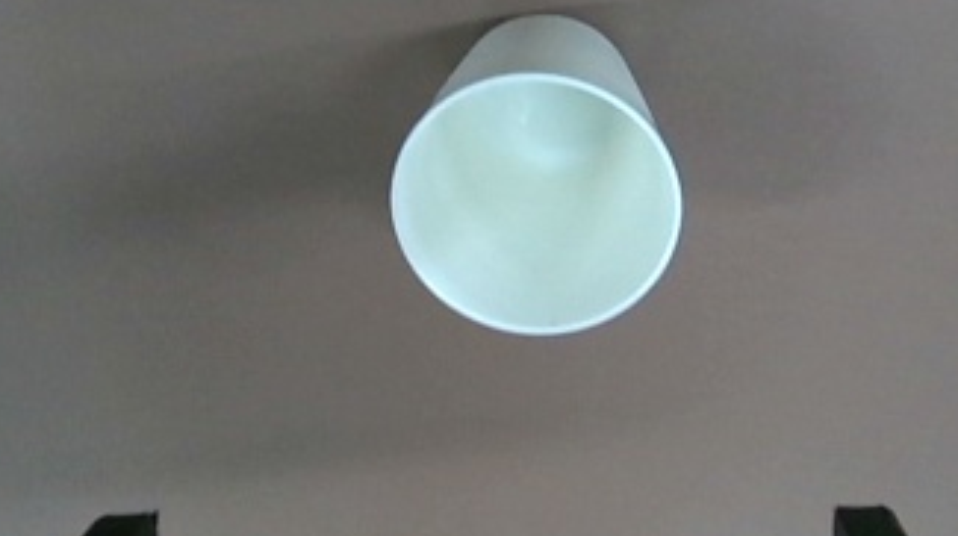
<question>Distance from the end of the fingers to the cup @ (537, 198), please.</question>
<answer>about 19.8 centimeters</answer>
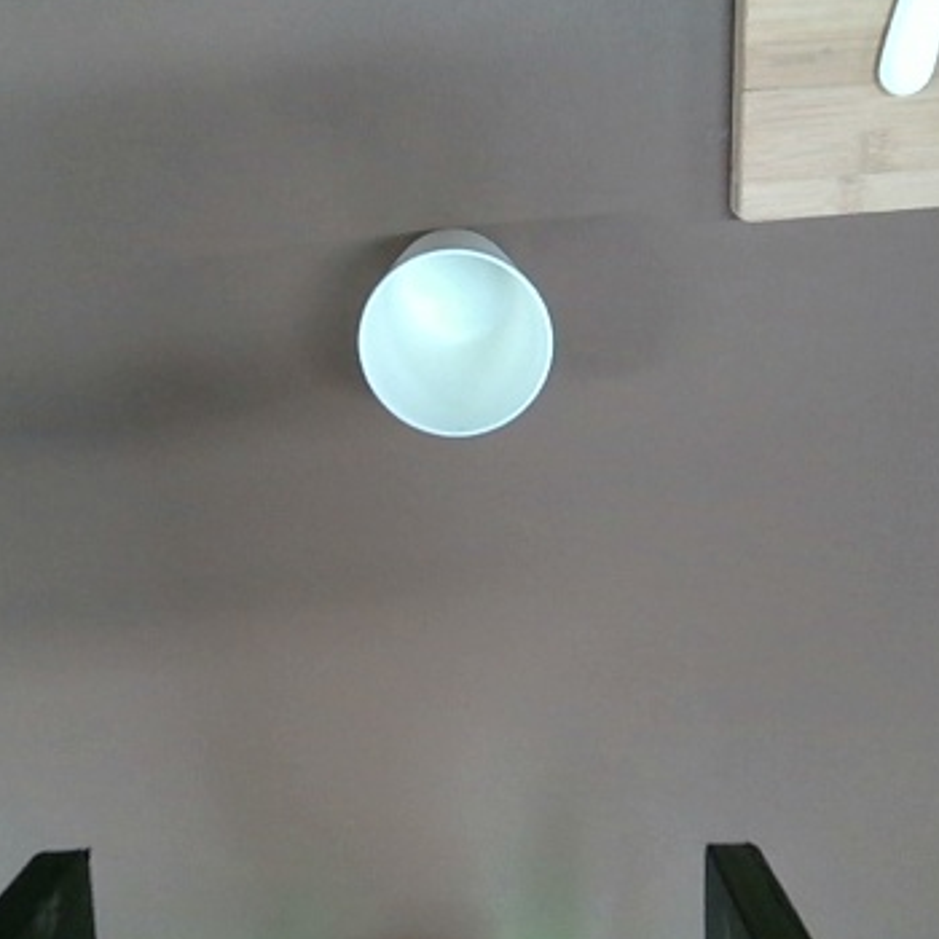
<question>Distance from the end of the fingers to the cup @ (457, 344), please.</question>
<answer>about 33.8 centimeters</answer>
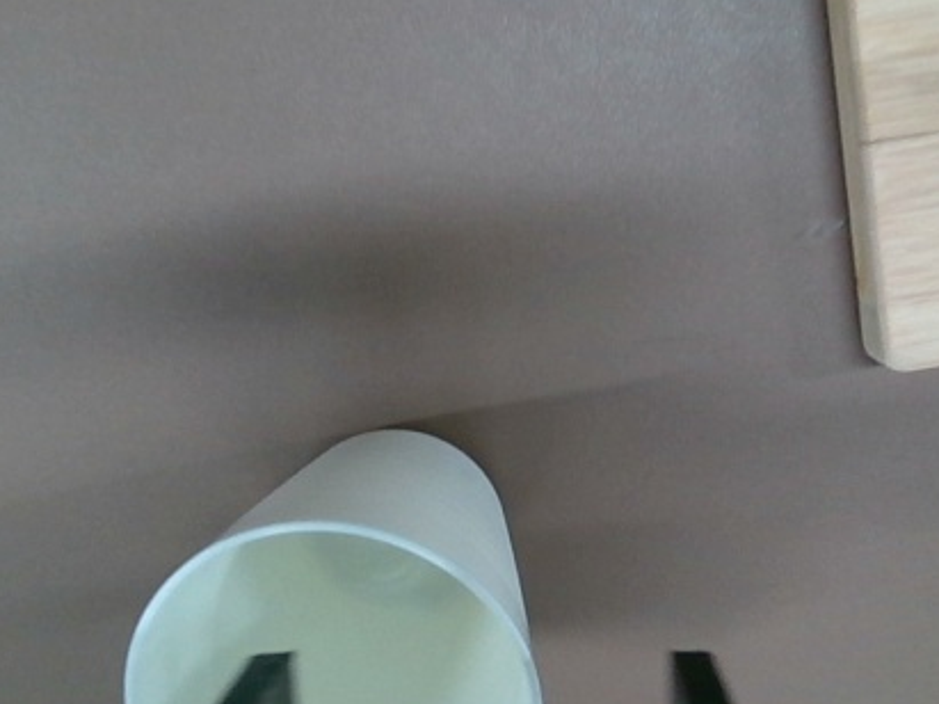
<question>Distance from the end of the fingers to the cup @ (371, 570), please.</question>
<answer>about 8.2 centimeters</answer>
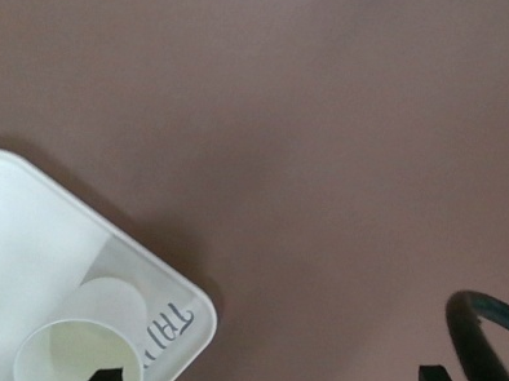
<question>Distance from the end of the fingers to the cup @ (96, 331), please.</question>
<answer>about 19.0 centimeters</answer>
